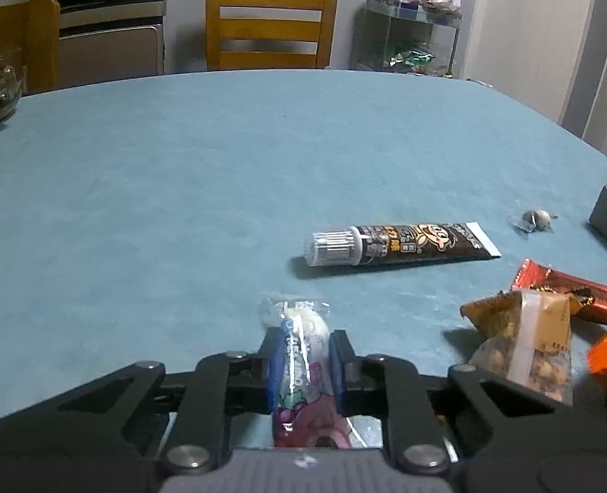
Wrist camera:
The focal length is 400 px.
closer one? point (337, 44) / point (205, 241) point (205, 241)
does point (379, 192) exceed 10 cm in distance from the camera yes
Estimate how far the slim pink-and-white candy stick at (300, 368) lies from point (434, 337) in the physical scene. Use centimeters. around 8.8 cm
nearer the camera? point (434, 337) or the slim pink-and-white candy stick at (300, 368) the slim pink-and-white candy stick at (300, 368)
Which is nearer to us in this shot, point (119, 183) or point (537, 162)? point (119, 183)
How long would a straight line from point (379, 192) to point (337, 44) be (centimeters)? around 132.3 cm
